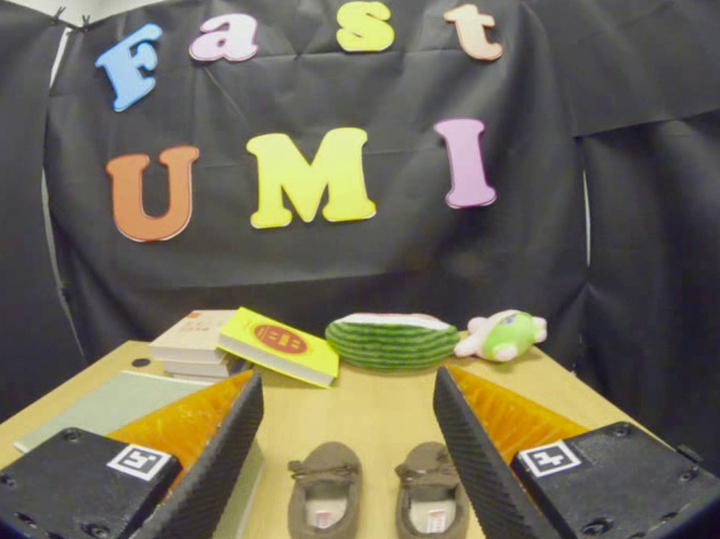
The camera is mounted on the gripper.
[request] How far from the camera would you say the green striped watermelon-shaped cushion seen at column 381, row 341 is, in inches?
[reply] approx. 29.2 in
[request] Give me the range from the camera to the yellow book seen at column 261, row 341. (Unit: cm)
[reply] approx. 72.8 cm
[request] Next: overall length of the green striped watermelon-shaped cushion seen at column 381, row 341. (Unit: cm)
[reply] approx. 30.1 cm
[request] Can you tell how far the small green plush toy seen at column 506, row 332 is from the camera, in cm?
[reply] approx. 71.9 cm
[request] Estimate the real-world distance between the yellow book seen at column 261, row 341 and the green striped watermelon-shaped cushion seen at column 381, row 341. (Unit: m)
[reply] approx. 0.261 m
